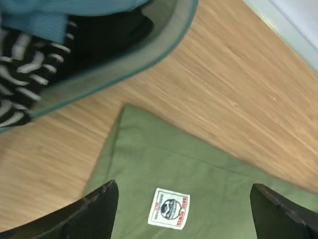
Looking through the camera, the light blue garment near x=58, y=8 is about 5 inches away.
In the pointing direction, the distance still to close between the jaws and the teal-rimmed bin near x=132, y=58 is 3 inches.
